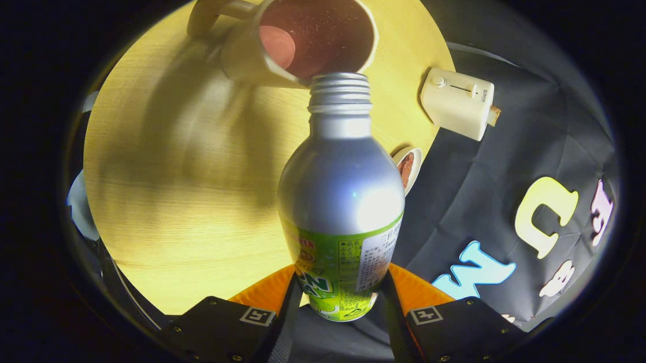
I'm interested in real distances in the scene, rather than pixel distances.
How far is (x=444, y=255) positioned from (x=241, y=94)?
80.7cm

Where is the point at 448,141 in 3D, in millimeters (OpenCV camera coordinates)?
(480, -190, 606)

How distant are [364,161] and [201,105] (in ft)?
0.587

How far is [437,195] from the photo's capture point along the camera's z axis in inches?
24.47

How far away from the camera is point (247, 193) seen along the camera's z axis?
0.756 feet

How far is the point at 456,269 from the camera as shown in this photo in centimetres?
52.1

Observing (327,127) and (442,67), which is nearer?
(327,127)

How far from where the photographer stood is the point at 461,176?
56.6 centimetres

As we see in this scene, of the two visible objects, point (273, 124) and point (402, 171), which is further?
point (402, 171)

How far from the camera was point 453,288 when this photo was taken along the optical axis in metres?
0.504

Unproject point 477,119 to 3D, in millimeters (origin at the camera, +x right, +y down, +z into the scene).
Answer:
(322, -160, 282)

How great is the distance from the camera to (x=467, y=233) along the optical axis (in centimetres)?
52.3

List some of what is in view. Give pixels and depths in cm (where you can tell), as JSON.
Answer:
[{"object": "black cloth wall", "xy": [488, 206], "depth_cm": 48.6}, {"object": "round light-wood table", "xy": [170, 206]}, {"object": "silver metal bottle", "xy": [341, 183], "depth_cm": 7.0}, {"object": "round coaster", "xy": [409, 168], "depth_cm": 50.1}, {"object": "cream cup", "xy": [308, 33]}]

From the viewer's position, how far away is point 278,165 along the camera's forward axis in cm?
24.2

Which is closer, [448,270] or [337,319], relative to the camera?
[337,319]

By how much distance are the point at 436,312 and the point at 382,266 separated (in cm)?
4.5

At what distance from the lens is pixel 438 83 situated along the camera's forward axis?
29.7 cm

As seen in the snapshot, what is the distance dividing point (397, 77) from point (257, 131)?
28.6cm
